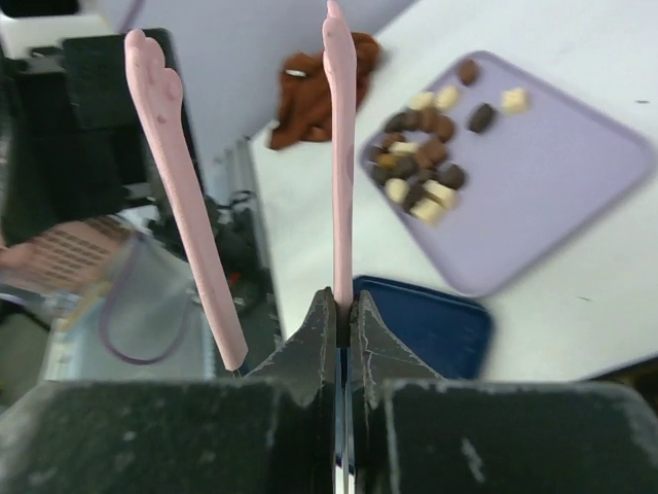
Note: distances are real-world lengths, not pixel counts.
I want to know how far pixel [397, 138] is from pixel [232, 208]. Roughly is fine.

32 cm

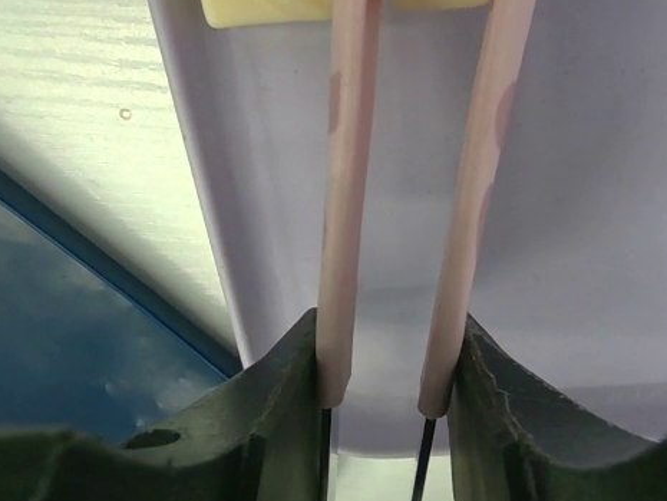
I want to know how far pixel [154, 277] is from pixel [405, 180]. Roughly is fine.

7 cm

